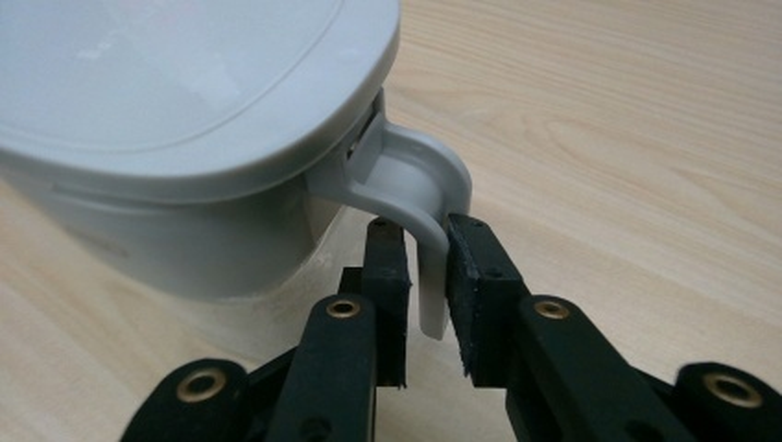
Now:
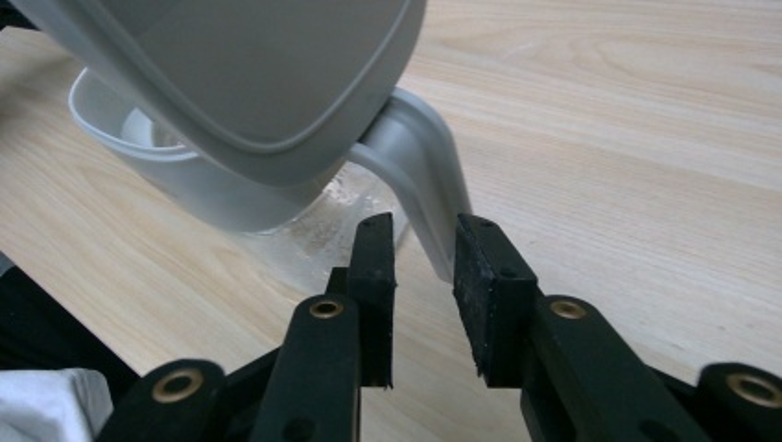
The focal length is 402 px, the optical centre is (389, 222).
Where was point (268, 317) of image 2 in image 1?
hidden
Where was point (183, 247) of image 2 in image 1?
[67, 279]
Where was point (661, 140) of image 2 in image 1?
[599, 226]
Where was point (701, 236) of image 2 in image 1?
[633, 327]
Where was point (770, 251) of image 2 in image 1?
[688, 348]
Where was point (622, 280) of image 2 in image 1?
hidden
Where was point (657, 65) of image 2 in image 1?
[597, 152]
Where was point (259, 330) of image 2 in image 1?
hidden
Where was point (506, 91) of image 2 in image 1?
[459, 152]
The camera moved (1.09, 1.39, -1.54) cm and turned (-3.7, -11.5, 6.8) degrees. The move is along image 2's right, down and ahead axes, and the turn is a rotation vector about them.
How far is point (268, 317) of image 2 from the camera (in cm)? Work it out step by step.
In image 1: hidden, so can't triangulate
Depth by eye ≈ 18.3 cm
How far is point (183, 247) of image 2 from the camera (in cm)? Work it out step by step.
In image 1: (67, 279)
Lens distortion: small
Corrected for the turn = (67, 279) rotated by (3.7, 11.5, -6.8) degrees = (190, 276)
Shift in y = 276 - 247 = 29 px
Pixels from centre = 276 - 222 = 54 px
Depth = (focal length * move down - pixels from centre * move ahead) / shift = (402 * 1.39 - 54 * (-1.54)) / 29 = (558.78 - (-83.16)) / 29 = 641.94 / 29 = 22.1 cm
